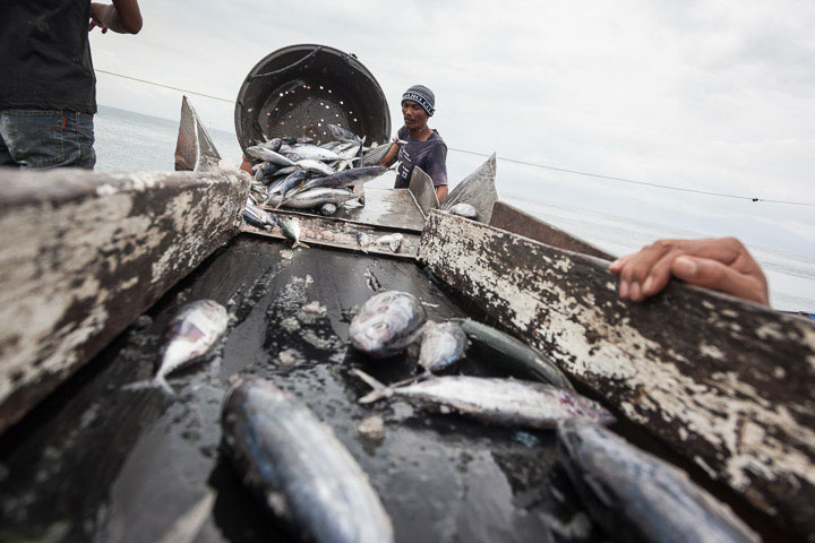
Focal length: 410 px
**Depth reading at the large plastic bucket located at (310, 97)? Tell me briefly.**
Depth: 1.62 m.

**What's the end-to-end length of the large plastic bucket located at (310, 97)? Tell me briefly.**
Approximately 0.56 m.

